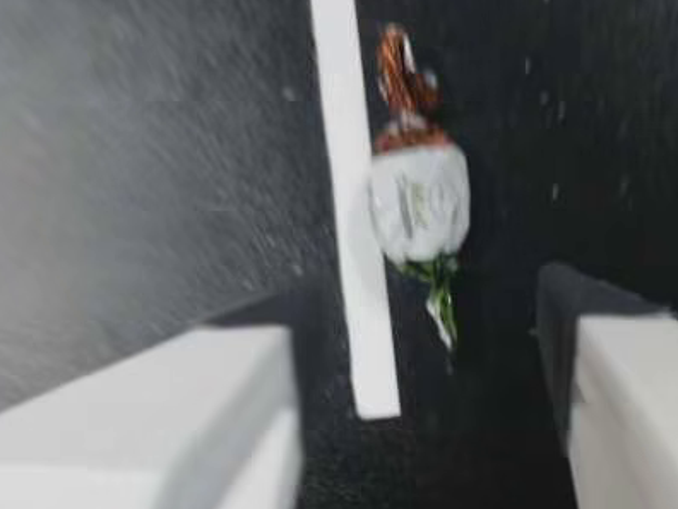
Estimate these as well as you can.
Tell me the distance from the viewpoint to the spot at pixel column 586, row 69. Estimated at 22.4cm.
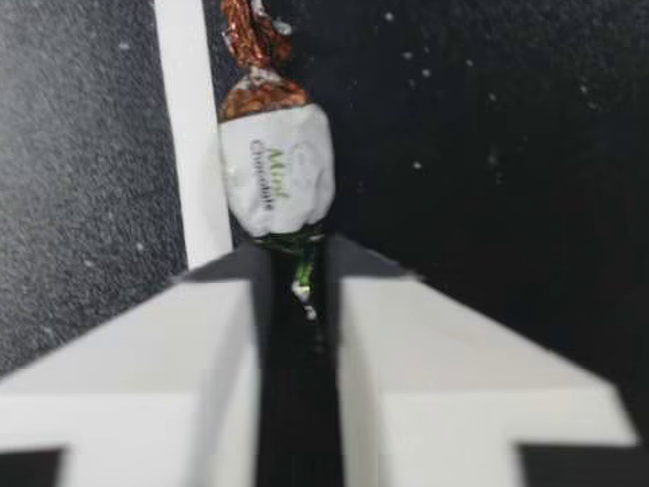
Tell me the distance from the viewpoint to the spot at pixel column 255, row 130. Estimated at 13.4cm.
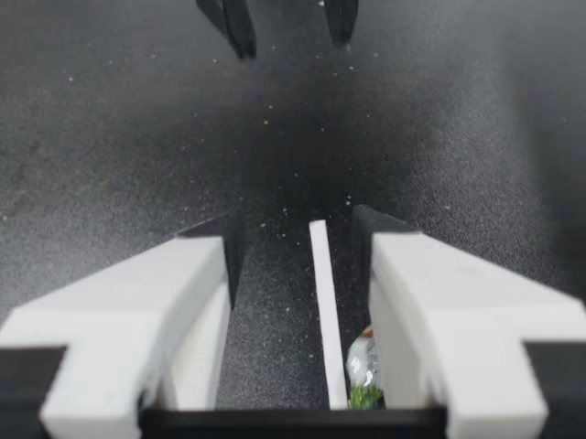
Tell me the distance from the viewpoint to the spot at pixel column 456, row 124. Estimated at 34.9cm.
